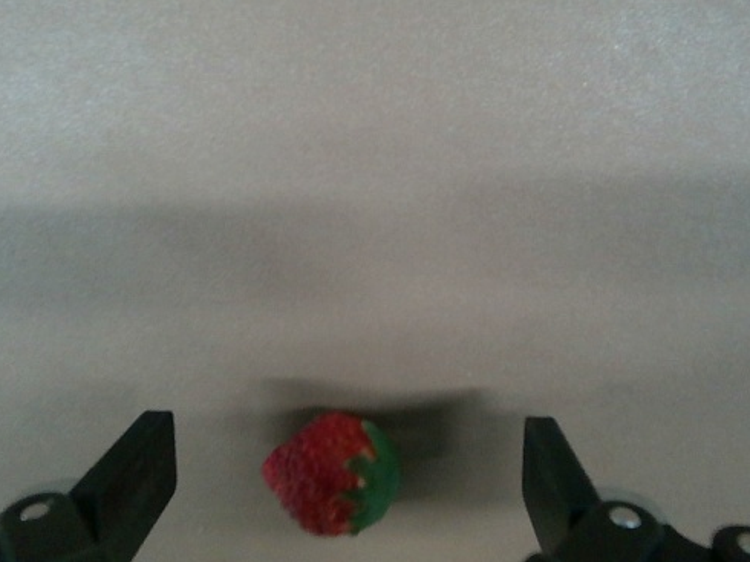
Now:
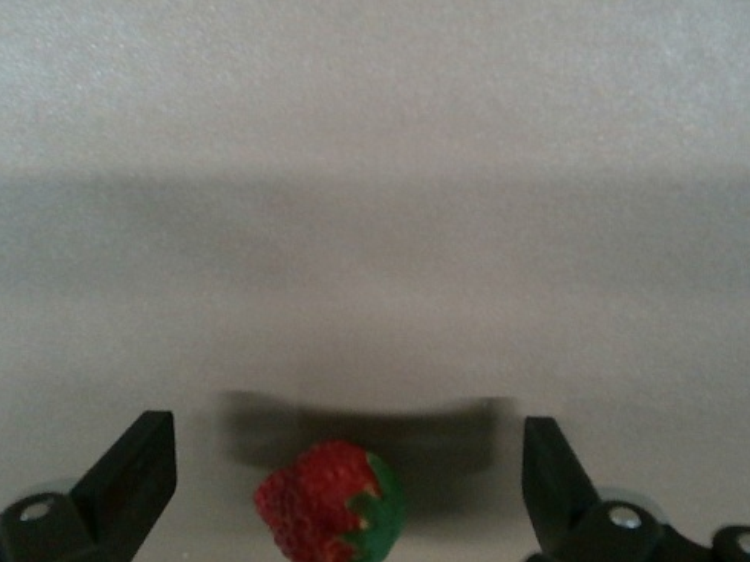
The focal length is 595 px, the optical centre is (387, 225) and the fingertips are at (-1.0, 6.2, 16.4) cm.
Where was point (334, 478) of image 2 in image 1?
[333, 444]
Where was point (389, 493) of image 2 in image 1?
[384, 455]
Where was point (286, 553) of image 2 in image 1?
[293, 513]
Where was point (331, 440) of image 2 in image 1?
[330, 413]
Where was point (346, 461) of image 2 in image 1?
[344, 429]
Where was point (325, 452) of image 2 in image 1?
[324, 423]
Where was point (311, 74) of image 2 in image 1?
[297, 81]
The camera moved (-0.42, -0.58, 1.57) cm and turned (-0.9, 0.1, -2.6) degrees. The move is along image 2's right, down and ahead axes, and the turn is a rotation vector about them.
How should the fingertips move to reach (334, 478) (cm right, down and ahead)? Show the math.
Match in image 1: (333, 444)
Lens distortion: small
Corrected for the turn = (333, 444) rotated by (0.9, -0.1, 2.6) degrees = (323, 431)
Disparity in y = 431 - 478 = -47 px
Pixels from centre = 431 - 225 = 206 px
Depth = (focal length · move down - pixels from centre · move ahead) / disparity = (595 · (-0.58) - 206 · 1.57) / (-47) = (-345.1 - 323.42) / (-47) = -668.52 / (-47) = 14.2 cm
Right of the camera = (x - centre x) · depth / focal length = (334 - 387) · 14.2 / 595 = -1.3 cm
Down from the camera = (y - centre y) · depth / focal length = (478 - 225) · 14.2 / 595 = 6.0 cm
From the fingertips = (right, down, depth) - fingertips = (-1.3, 6.0, 14.2) - (-1.0, 6.2, 16.4) = (-0.3, -0.2, -2.2) cm
Between the fingers? yes
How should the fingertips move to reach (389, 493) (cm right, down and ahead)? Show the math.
Match in image 1: (384, 455)
Lens distortion: small
Corrected for the turn = (384, 455) rotated by (0.9, -0.1, 2.6) degrees = (373, 444)
Disparity in y = 444 - 493 = -49 px
Pixels from centre = 444 - 225 = 219 px
Depth = (focal length · move down - pixels from centre · move ahead) / disparity = (595 · (-0.58) - 219 · 1.57) / (-49) = (-345.1 - 343.83) / (-49) = -688.93 / (-49) = 14.1 cm
Right of the camera = (x - centre x) · depth / focal length = (389 - 387) · 14.1 / 595 = 0.0 cm
Down from the camera = (y - centre y) · depth / focal length = (493 - 225) · 14.1 / 595 = 6.4 cm
From the fingertips = (right, down, depth) - fingertips = (0.0, 6.4, 14.1) - (-1.0, 6.2, 16.4) = (1.0, 0.2, -2.3) cm
Between the fingers? yes
